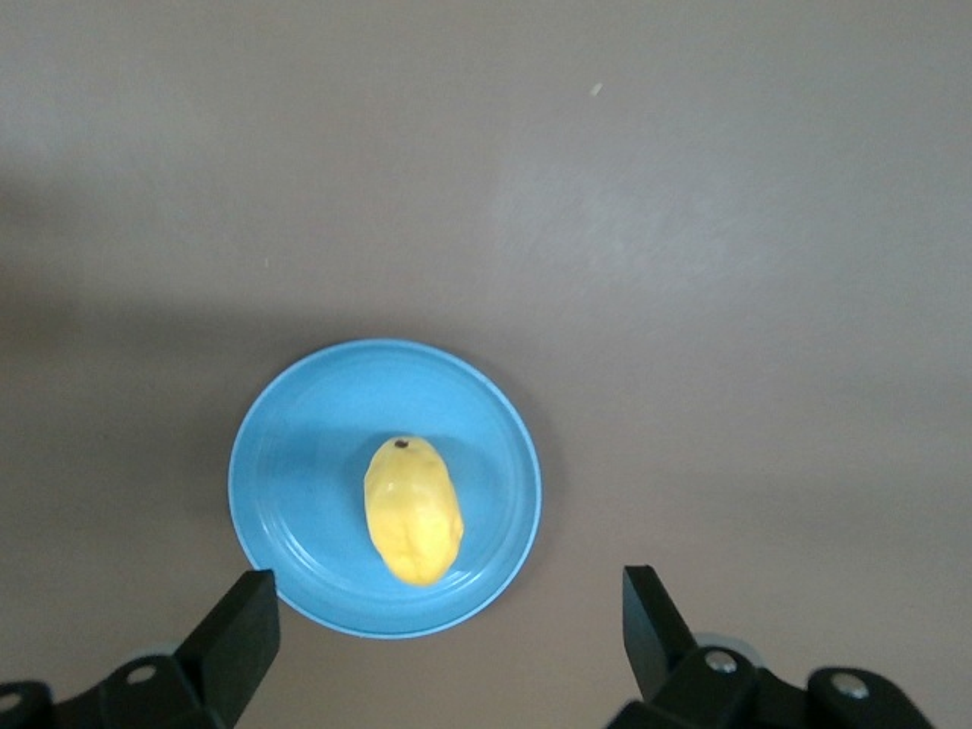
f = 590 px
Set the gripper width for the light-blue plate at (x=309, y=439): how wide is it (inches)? 7.7 in wide.
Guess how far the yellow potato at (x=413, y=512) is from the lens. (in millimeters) Roughly 324 mm.
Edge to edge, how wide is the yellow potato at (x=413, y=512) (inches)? 2.0 in or so.
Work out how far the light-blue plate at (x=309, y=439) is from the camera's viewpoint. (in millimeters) Its depth is about 376 mm.
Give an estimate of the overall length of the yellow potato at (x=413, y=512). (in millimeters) It's 87 mm long.
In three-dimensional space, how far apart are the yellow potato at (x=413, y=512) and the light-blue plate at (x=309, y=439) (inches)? 3.8 in or so.
